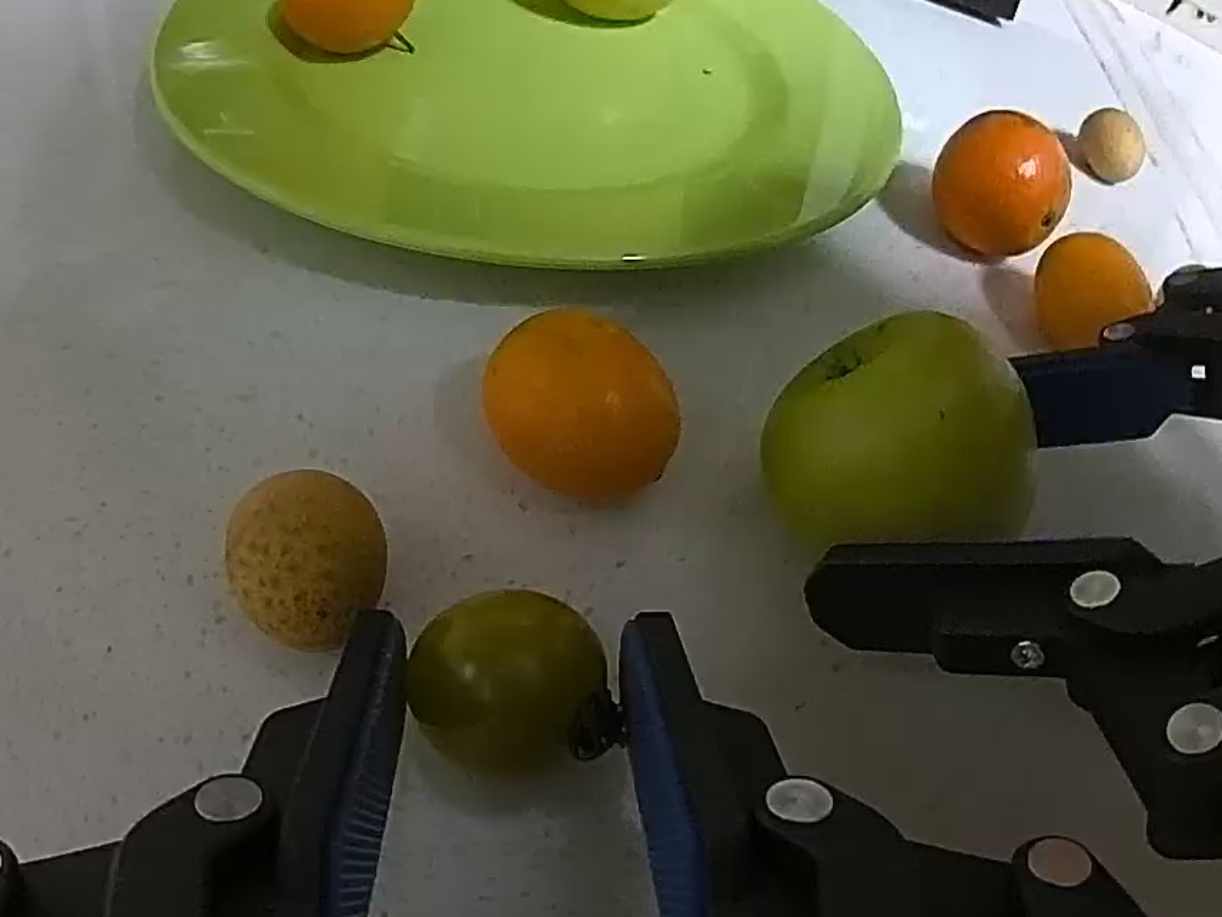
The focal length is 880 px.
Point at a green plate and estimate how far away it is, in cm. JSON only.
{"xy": [524, 160], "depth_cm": 21.7}
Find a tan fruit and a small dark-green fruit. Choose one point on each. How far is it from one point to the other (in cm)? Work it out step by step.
Tan fruit: at (305, 559), depth ≈ 12.5 cm
Small dark-green fruit: at (509, 680), depth ≈ 11.1 cm
Gap across the image ≈ 3.3 cm
Depth gap = 12.5 - 11.1 = 1.4 cm
Total distance = sqrt(gap across the image^2 + depth gap^2) = sqrt(3.3^2 + 1.4^2) = 3.6 cm
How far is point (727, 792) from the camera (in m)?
0.081
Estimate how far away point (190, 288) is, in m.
0.186
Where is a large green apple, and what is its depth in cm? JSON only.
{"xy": [897, 431], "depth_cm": 12.4}
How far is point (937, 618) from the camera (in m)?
0.110
